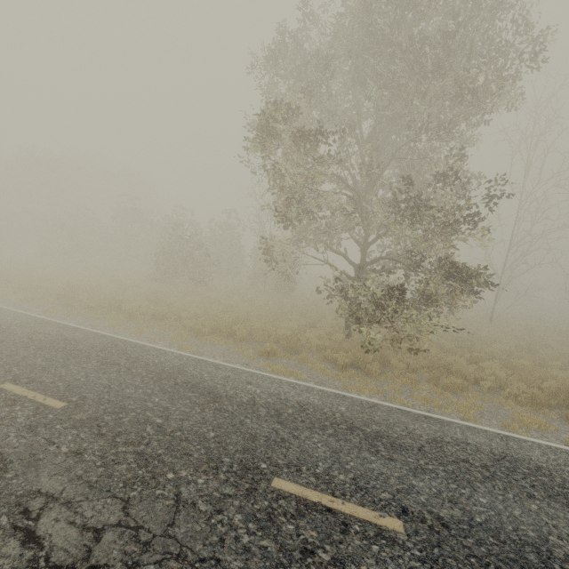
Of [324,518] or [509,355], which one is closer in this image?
[324,518]

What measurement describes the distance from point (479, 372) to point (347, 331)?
16.3 feet

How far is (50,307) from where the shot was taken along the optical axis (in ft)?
40.4

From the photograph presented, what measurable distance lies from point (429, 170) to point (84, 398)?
1383cm

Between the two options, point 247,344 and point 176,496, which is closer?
point 176,496

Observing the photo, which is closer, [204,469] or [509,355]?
[204,469]

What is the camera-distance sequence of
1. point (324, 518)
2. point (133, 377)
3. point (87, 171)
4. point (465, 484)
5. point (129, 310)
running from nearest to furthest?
point (324, 518) → point (465, 484) → point (133, 377) → point (129, 310) → point (87, 171)

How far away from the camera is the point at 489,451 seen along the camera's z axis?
18.3 feet

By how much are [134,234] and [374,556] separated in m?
32.2

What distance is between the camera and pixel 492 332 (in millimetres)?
17812

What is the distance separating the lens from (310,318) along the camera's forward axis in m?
15.0

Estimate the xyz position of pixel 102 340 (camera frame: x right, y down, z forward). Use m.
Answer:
(-5.61, 1.74, 8.78)

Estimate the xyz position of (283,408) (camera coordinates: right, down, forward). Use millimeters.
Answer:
(-29, 2677, 6141)

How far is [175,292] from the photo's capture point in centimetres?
1739

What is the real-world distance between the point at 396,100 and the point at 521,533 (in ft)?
40.5

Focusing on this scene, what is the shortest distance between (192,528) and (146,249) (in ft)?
111

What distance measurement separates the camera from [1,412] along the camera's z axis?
16.0ft

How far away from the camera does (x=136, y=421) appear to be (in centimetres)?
504

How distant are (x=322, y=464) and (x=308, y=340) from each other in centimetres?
744

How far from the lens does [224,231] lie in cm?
2853

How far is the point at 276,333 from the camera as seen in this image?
11.9 m

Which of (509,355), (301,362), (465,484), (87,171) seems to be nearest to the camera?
(465,484)

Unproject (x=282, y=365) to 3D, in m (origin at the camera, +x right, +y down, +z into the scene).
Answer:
(-0.07, 2.53, 8.85)
